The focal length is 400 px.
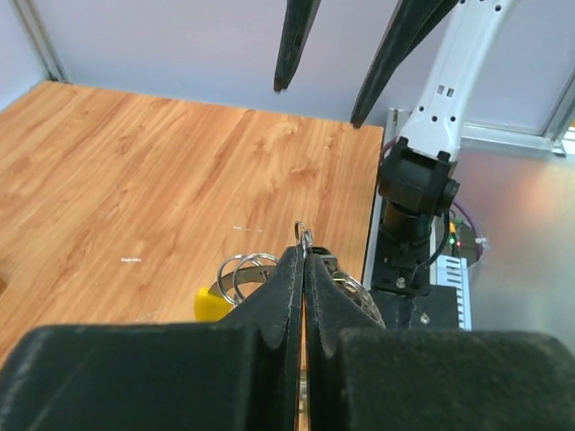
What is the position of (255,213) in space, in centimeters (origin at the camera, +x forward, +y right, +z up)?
(57.4, -4.6, 0.3)

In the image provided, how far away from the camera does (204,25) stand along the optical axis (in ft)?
2.390

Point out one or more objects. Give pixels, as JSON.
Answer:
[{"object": "thin metal keyring", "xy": [301, 233]}]

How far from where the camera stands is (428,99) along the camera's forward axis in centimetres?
41.0

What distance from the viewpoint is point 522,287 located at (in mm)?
484

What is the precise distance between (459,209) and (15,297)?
594 millimetres

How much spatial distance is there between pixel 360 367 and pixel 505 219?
2.022ft

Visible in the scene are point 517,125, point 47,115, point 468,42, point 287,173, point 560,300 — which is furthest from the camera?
point 47,115

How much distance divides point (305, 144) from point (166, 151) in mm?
235

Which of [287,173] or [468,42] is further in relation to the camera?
[287,173]

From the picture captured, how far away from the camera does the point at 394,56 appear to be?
5.15 inches

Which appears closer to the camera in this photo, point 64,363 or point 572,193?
point 64,363

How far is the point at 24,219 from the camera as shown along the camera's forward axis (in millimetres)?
571

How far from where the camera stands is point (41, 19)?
2.637 feet

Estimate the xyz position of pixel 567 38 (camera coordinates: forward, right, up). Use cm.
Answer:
(58.1, 43.2, 27.4)

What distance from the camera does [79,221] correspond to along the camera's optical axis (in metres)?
0.567

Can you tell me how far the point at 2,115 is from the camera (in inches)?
29.62

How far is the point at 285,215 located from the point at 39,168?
41.0 centimetres
